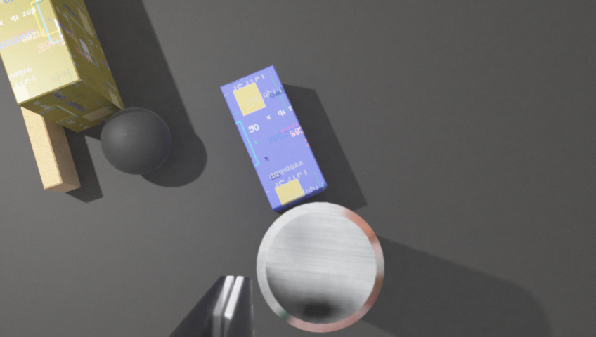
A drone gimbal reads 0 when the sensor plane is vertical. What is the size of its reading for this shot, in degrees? approx. 82 deg
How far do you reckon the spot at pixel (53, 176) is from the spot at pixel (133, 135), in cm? approx. 6.3 cm
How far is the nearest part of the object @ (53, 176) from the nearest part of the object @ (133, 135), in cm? approx. 3.0 cm
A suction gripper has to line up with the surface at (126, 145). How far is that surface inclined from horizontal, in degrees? approx. 20 deg
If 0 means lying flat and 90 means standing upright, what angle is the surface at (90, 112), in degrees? approx. 90 deg
